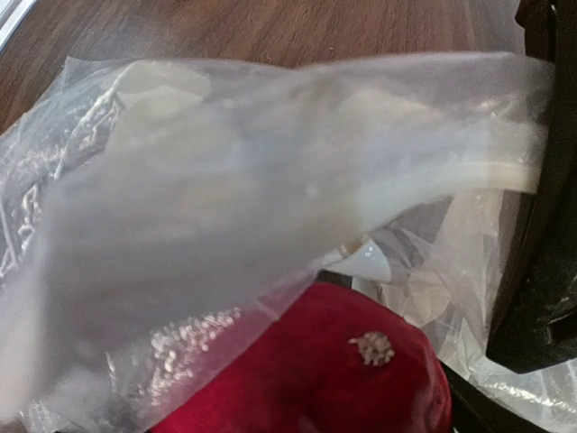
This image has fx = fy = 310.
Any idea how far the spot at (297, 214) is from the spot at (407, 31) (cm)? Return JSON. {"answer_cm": 12.0}
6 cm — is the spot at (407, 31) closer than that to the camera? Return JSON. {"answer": false}
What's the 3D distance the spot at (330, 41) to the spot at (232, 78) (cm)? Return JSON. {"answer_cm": 5.1}
